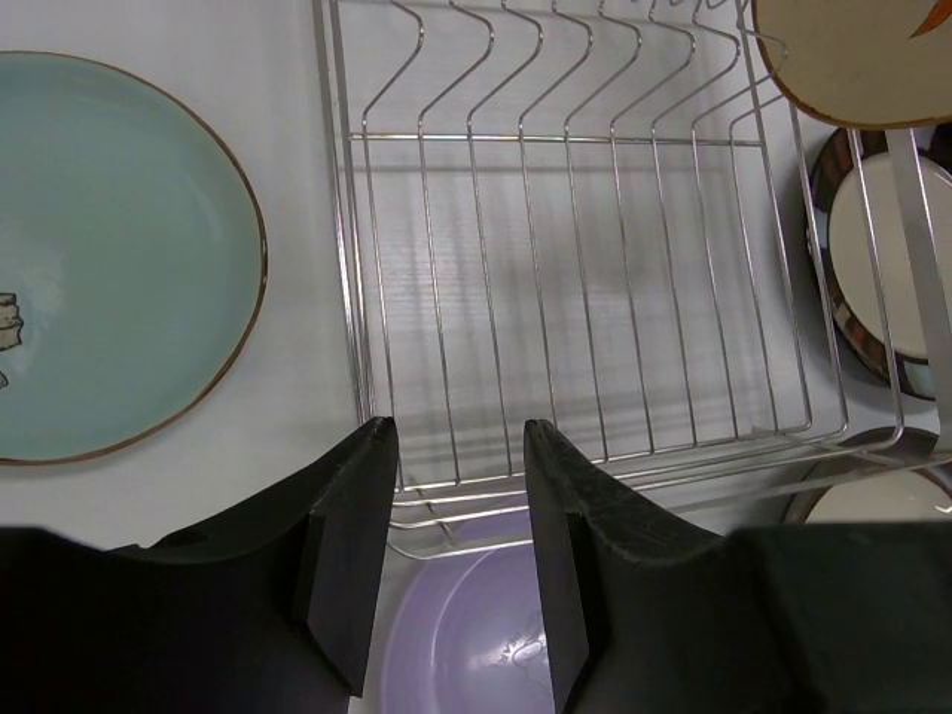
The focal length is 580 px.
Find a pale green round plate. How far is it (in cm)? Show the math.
Pixel: (134, 256)
Edge pixels: (133, 76), (133, 441)
Apparent size = 441 - 76 = 365 px
True size ≈ 18.5 cm
Depth = focal length * true size / apparent size = 580 * 18.5 / 365 = 29.4 cm
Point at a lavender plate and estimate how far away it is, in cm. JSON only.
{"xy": [467, 653], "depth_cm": 31.6}
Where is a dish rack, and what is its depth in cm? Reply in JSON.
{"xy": [570, 179], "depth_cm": 36.8}
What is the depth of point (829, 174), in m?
0.409
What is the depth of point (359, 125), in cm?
33.7
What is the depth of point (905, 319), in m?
0.427
